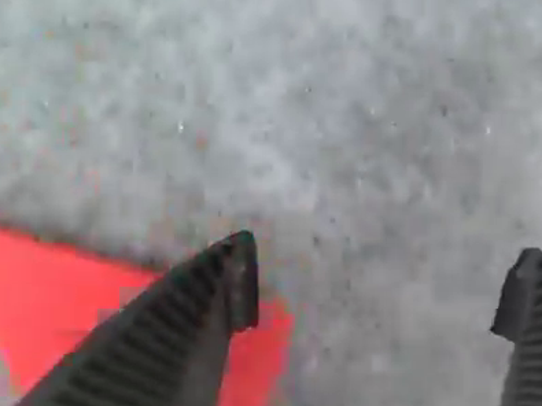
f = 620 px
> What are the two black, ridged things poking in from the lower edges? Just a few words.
Gripper fingers
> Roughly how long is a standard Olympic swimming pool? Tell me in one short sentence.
A standard Olympic swimming pool is 50 metres long.
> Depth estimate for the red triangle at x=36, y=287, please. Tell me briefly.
It's roughly 11.1 centimeters from the lens.
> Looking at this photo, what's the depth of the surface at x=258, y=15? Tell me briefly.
The surface at x=258, y=15 sits about 12.3 centimeters away.
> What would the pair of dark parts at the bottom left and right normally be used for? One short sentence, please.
They are used for grasping and holding objects.
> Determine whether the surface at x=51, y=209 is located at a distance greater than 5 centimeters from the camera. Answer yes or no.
Yes
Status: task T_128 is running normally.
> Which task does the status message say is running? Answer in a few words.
Task T_128
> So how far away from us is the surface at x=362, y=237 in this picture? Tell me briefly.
I'd estimate 13.6 centimeters.
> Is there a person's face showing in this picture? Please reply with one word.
No
